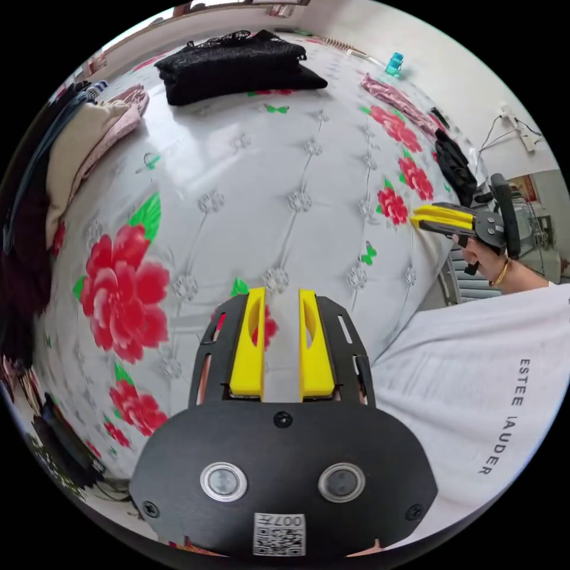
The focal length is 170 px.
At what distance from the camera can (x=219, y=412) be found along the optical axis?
0.045 m

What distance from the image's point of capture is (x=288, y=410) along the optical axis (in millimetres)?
48

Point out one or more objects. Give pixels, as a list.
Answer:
- folded black garment [237, 62]

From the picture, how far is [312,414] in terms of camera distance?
47mm

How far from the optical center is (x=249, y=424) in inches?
1.70

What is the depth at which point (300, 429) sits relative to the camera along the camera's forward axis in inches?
1.67
